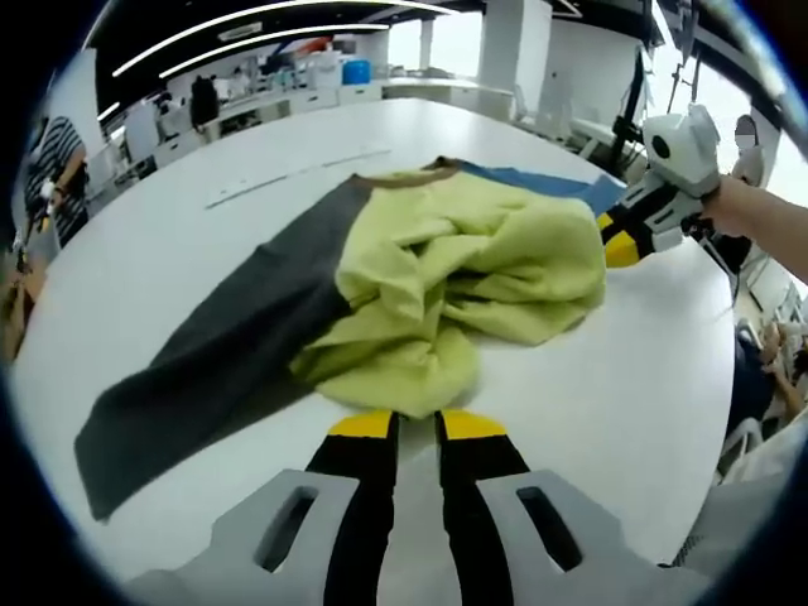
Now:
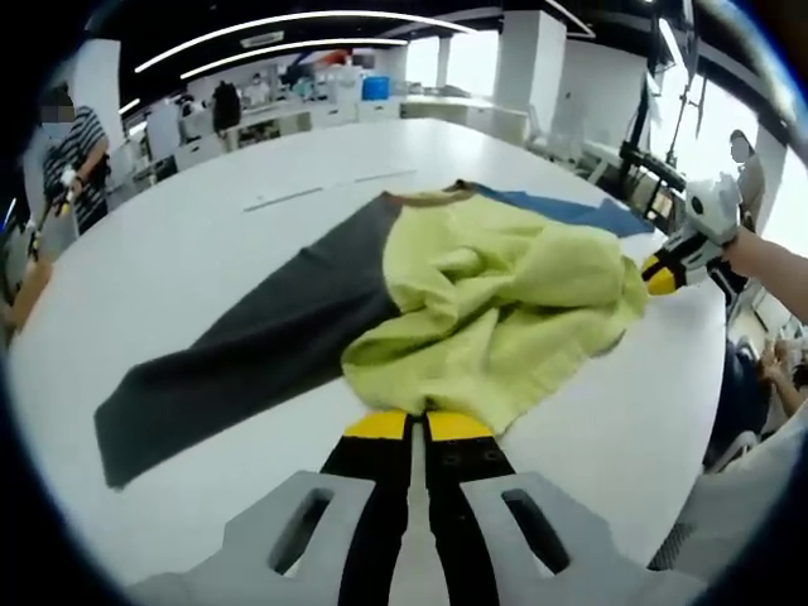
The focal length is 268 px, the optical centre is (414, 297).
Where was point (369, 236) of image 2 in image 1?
[330, 226]
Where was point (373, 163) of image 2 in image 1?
[345, 145]
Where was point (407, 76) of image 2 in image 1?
[389, 59]
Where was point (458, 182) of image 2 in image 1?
[439, 159]
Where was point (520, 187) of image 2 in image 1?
[509, 163]
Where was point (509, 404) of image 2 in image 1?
hidden
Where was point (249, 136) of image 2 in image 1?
[231, 129]
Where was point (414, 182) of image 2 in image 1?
[387, 162]
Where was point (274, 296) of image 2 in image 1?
[227, 302]
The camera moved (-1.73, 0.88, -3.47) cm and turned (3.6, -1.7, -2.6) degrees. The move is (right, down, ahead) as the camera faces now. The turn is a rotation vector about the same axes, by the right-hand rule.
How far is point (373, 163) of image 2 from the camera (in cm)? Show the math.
Match in image 1: (345, 145)
Lens distortion: too large to triangulate
Estimated depth ≈ 44.8 cm
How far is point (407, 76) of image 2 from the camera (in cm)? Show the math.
Match in image 1: (389, 59)
Lens distortion: too large to triangulate
Estimated depth ≈ 424.2 cm
